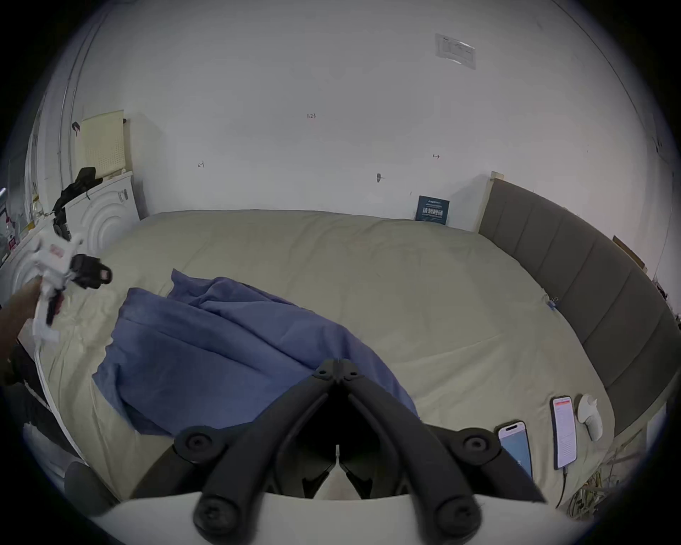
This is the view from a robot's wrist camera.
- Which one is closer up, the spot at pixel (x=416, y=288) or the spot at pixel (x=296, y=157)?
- The spot at pixel (x=416, y=288).
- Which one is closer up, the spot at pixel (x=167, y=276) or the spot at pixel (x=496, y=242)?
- The spot at pixel (x=167, y=276).
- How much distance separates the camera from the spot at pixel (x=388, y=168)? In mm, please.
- 859 millimetres.
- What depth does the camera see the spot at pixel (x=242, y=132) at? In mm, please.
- 763 millimetres.
